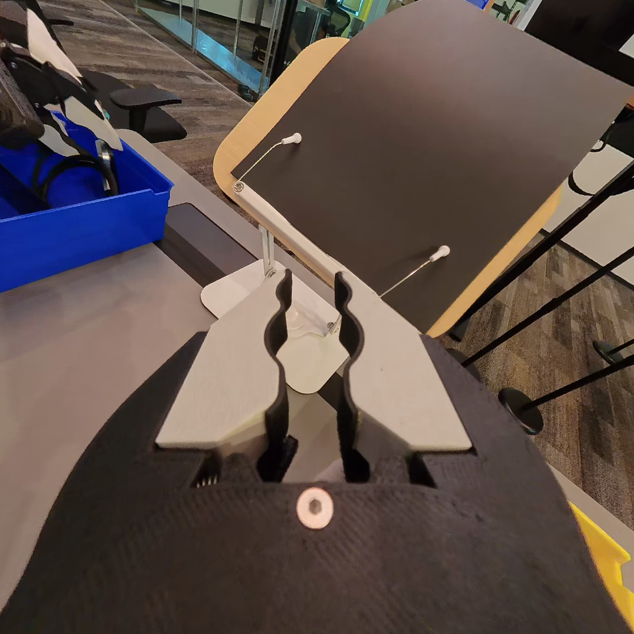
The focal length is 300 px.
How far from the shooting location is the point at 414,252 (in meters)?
0.301

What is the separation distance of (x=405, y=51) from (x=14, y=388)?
0.561m

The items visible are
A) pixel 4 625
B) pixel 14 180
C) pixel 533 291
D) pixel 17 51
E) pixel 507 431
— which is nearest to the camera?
pixel 4 625

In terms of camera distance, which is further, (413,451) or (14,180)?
(14,180)

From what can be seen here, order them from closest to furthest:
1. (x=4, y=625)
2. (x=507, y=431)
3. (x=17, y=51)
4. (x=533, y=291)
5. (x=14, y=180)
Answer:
(x=4, y=625), (x=507, y=431), (x=17, y=51), (x=14, y=180), (x=533, y=291)

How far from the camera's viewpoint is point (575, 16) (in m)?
0.983

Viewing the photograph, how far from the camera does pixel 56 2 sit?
2.823 meters

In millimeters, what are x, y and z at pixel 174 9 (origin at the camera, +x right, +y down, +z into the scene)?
(-2024, -4368, 4016)

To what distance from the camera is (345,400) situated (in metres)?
0.075

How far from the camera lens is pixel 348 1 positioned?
4.217m

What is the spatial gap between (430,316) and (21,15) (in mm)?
523

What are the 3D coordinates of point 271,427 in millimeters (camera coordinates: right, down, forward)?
(-11, 26, 72)

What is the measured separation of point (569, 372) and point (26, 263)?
2646mm

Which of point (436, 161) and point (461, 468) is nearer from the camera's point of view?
point (461, 468)

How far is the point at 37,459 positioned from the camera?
26.8cm

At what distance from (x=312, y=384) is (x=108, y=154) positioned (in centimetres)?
43.1

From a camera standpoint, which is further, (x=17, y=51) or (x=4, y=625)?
(x=17, y=51)

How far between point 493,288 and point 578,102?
1.602 meters

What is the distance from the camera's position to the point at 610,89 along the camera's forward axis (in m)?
0.337

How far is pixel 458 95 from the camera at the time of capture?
12.78 inches

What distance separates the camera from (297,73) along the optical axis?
35.0 centimetres

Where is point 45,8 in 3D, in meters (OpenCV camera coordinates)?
(-2.555, -2.908, 2.660)

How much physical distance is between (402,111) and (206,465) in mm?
390
